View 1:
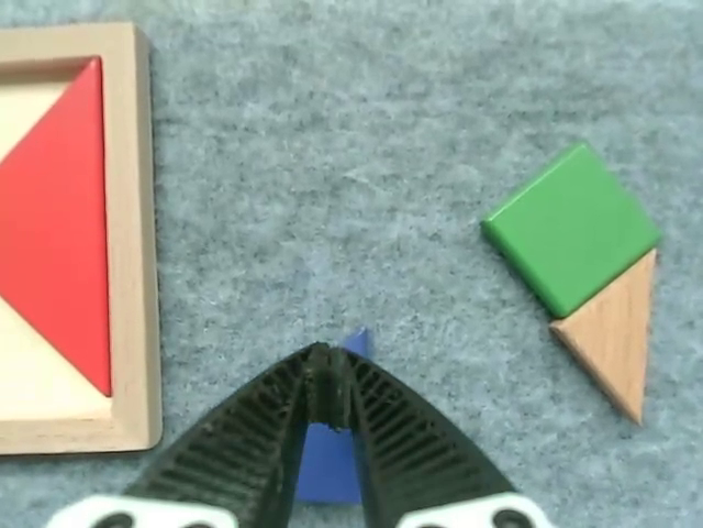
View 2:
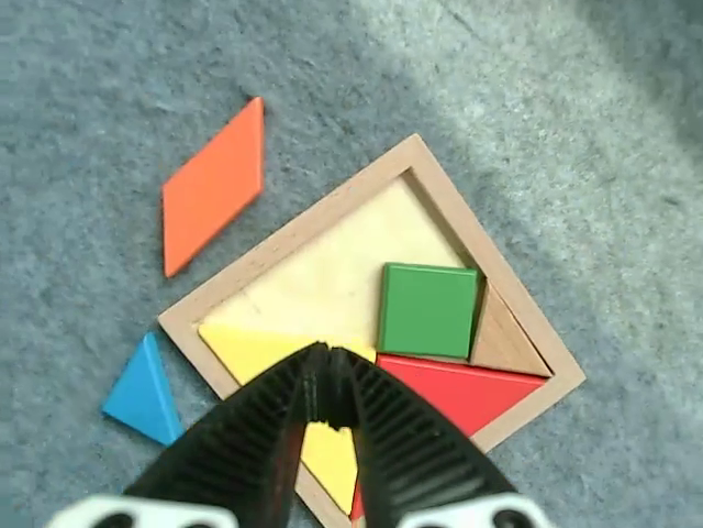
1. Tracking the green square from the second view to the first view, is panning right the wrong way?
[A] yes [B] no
[B]
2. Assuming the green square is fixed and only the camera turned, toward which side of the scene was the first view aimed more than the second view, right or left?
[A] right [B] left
[B]
